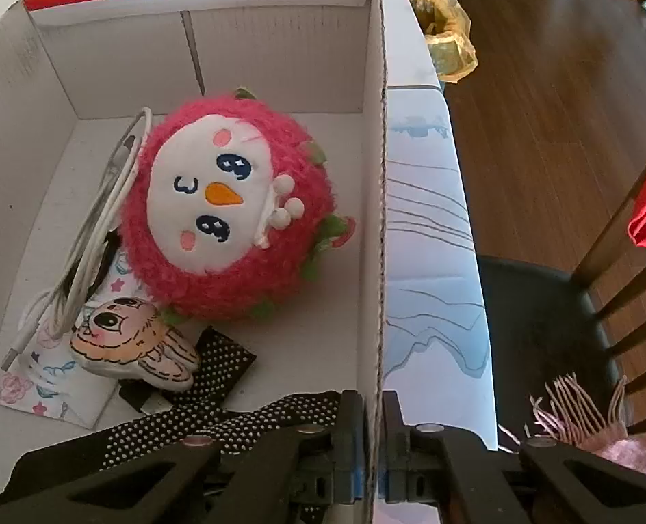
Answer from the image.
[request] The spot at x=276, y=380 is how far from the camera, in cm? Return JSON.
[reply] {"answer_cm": 24.2}
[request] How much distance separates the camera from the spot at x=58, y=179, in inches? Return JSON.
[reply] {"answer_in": 12.2}
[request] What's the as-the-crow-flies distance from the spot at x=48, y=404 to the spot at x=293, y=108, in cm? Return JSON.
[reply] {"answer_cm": 23.5}
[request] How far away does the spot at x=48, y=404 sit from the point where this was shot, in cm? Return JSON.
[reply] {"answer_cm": 23.5}
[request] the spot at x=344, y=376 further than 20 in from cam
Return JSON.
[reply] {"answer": false}
